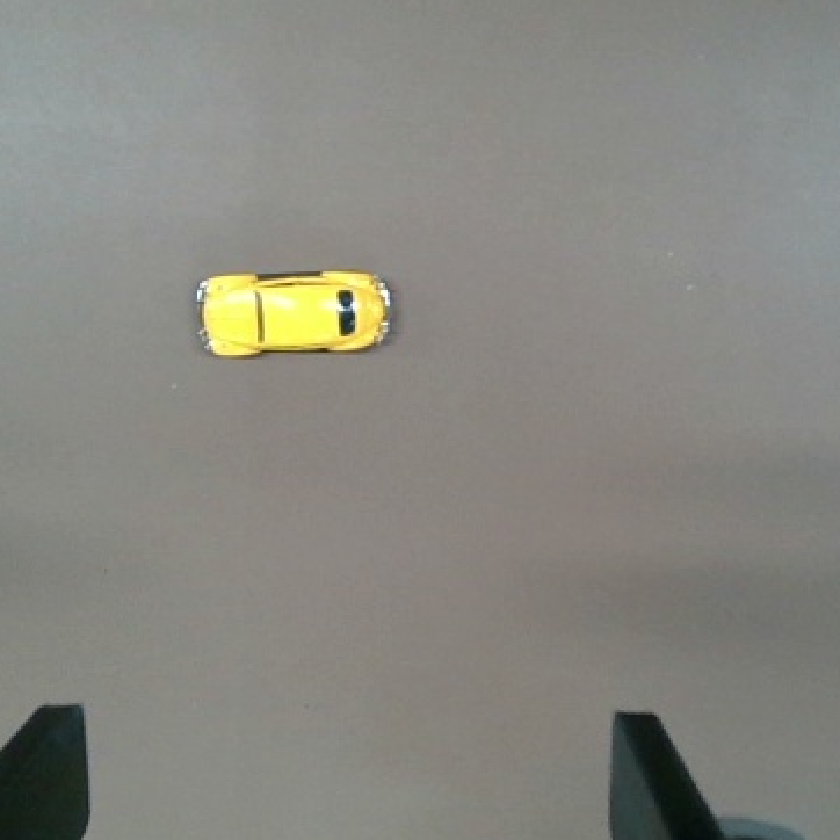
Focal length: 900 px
Looking at the image, how far left or right of the fingertips is the car at [295, 314]? No need to be exact. Write numbers in words. Answer: Left by fifty-four millimetres.
wrist view, how much up or down to line the jaws with the car at [295, 314]? No need to be exact. Write numbers in words. Answer: Up by seventy millimetres.
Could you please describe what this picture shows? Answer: A yellow toy car sits on a plain grey-brown surface, seen from above, with dark gripper fingers at the bottom edge of the view.
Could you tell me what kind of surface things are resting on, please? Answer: A plain, smooth grey-brown surface
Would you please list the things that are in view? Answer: A toy car and two gripper fingers
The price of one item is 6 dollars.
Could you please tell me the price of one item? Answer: The price of one item is 6 dollars.
